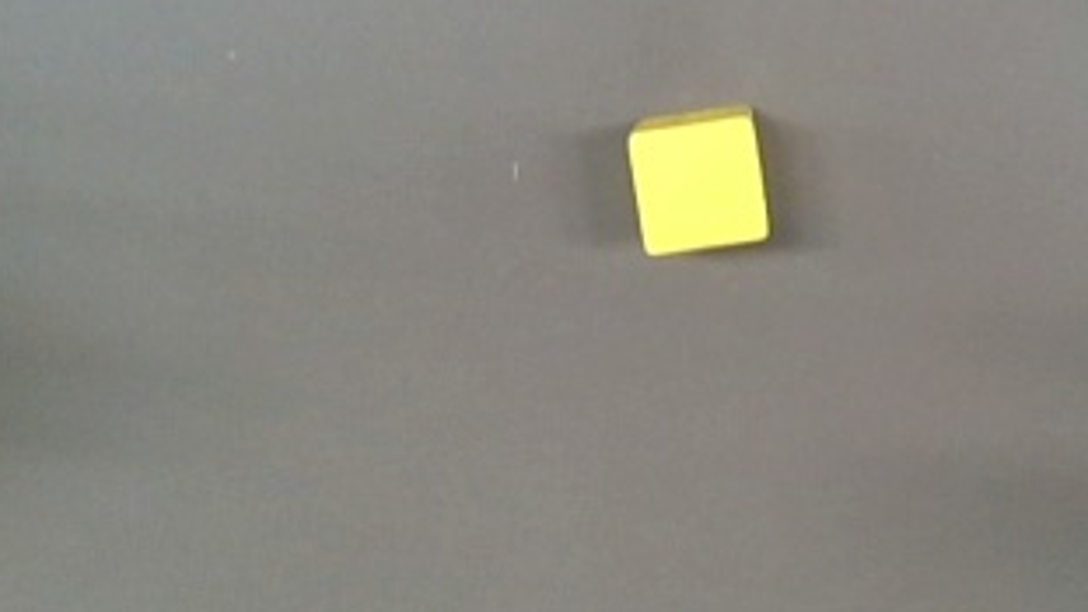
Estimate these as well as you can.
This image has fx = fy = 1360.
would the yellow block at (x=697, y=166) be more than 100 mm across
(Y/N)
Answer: N
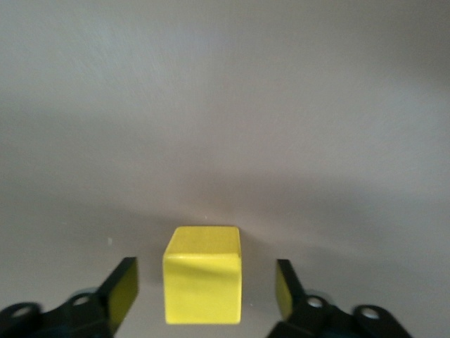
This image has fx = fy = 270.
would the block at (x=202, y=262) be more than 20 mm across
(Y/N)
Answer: Y
